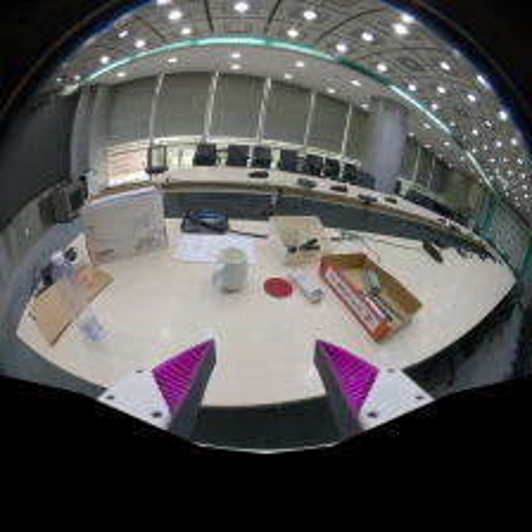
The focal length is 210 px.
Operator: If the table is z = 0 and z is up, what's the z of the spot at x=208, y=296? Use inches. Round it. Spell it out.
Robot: Zero inches.
